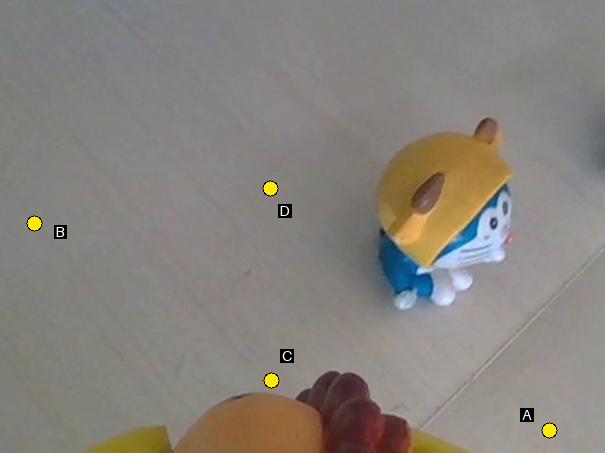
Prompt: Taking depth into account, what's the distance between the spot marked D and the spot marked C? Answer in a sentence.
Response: The direct distance between the spot marked D and the spot marked C works out to 5.1 cm.

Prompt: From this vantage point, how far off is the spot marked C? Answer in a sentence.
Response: The spot marked C appears at a camera distance of 15.1 cm.

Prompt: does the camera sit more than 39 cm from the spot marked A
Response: No

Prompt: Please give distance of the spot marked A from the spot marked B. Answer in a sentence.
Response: The spot marked A and the spot marked B sit about 17.2 cm from each other.

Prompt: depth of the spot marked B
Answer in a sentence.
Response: From the lens, the spot marked B is about 16.0 cm away.

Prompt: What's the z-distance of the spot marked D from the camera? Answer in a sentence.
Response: The camera sees the spot marked D at a depth of 17.5 cm.

